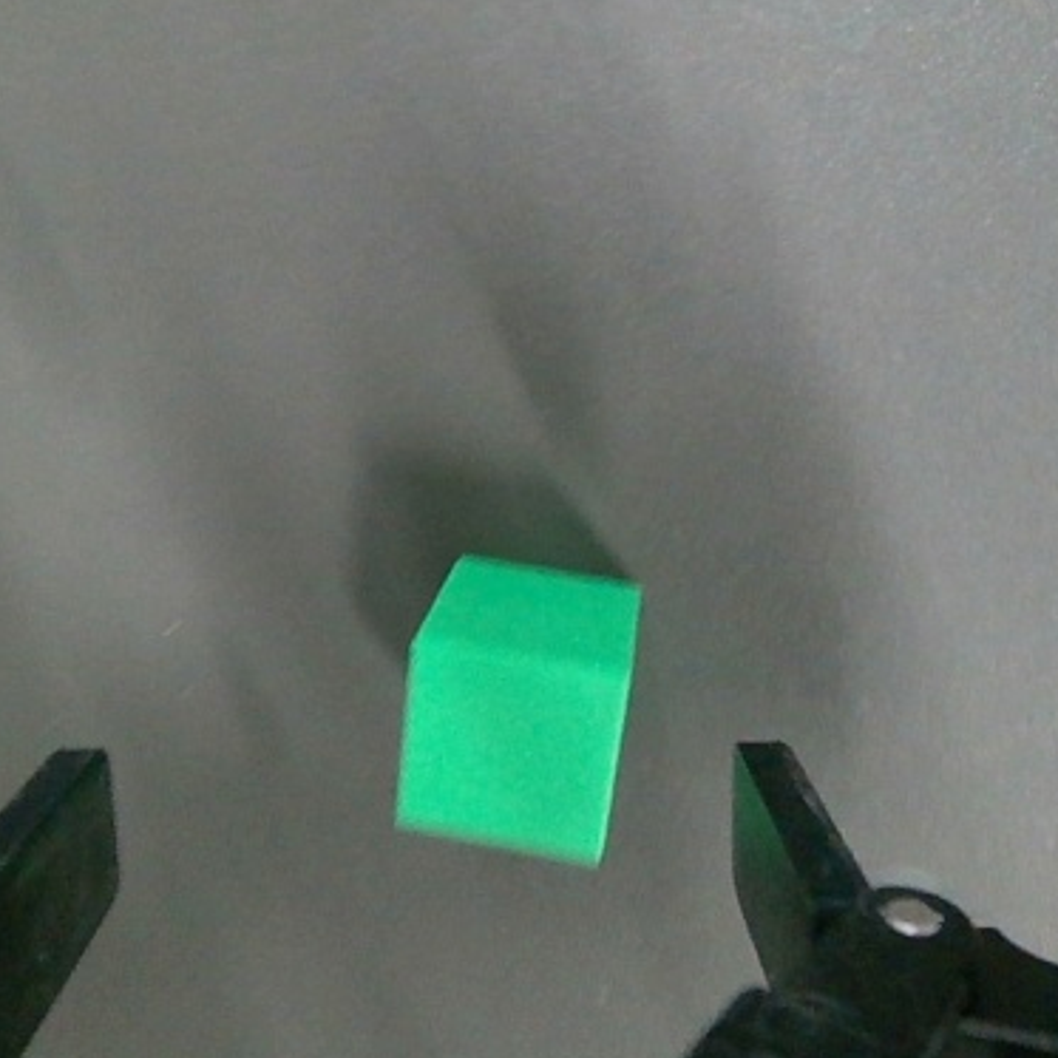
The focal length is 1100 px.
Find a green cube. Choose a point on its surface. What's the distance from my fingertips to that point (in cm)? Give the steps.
Where the fingertips would meet: pixel (427, 822), depth ≈ 16.4 cm
Green cube: pixel (523, 650), depth ≈ 17.5 cm
Ahead = object depth - fingertip depth = 17.5 - 16.4 = 1.1 cm
Right of the fingertips ≈ 1.5 cm
Down from the fingertips ≈ -2.3 cm
Straight-line distance = √(ahead² + right² + down²) = √(1.1² + 1.5² + (-2.3)²) = 3.0 cm
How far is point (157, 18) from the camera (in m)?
0.19
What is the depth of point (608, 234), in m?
0.19
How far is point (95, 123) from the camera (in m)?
0.20
